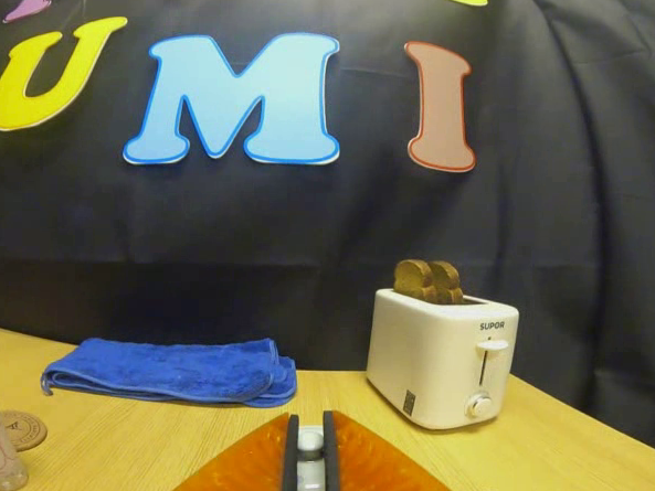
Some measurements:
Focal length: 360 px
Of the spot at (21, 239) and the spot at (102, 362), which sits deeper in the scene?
The spot at (21, 239)
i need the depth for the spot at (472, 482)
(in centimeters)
23.9 centimetres
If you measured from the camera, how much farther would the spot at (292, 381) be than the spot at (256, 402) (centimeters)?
6.3 centimetres
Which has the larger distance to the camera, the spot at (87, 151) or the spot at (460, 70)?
The spot at (460, 70)
